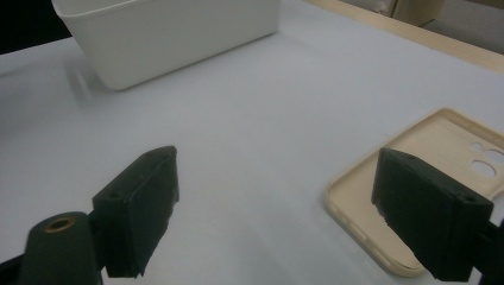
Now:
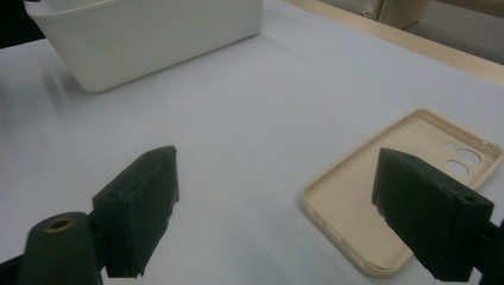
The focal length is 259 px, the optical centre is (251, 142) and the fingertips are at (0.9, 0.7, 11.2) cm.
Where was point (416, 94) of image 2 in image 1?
[439, 93]
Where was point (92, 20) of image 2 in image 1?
[115, 19]
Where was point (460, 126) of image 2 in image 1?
[486, 126]
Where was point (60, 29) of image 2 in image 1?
[85, 28]
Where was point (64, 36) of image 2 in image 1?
[88, 35]
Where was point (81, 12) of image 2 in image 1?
[106, 11]
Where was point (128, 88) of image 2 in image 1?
[148, 86]
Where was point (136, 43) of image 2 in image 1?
[156, 41]
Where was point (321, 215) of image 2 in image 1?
[345, 213]
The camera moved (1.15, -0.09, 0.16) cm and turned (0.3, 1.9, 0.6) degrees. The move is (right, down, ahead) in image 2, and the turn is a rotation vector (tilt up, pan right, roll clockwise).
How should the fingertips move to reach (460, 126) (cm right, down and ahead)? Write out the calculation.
Match in image 1: (486, 126)
Lens distortion: small
With the camera's turn undone = (486, 126) rotated by (-0.3, -1.9, -0.6) degrees = (471, 125)
Shift in x = 471 − 460 = 11 px
Pixels from centre = 471 − 251 = 220 px
Depth = (focal length × move right − pixels from centre × move ahead) ÷ shift = (259 × 1.15 − 220 × 0.16) ÷ 11 = (297.85 − 35.2) ÷ 11 = 262.65 ÷ 11 = 23.9 cm
Right of the camera ≈ 19.5 cm
Down from the camera ≈ -1.5 cm
From the fingertips = (right, down, depth) − fingertips = (19.5, -1.5, 23.9) − (0.9, 0.7, 11.2) = (18.6, -2.2, 12.7) cm
Between the fingers? no
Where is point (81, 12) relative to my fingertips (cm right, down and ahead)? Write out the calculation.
Match in image 1: (106, 11)
Lens distortion: small
With the camera's turn undone = (106, 11) rotated by (-0.3, -1.9, -0.6) degrees = (94, 12)
Shift in x = 94 − 81 = 13 px
Pixels from centre = 94 − 251 = -157 px
Depth = (focal length × move right − pixels from centre × move ahead) ÷ shift = (259 × 1.15 − (-157) × 0.16) ÷ 13 = (297.85 − (-25.12)) ÷ 13 = 322.97 ÷ 13 = 24.8 cm
Right of the camera ≈ -16.5 cm
Down from the camera ≈ -12.6 cm
From the fingertips = (right, down, depth) − fingertips = (-16.5, -12.6, 24.8) − (0.9, 0.7, 11.2) = (-17.4, -13.3, 13.6) cm
Between the fingers? no
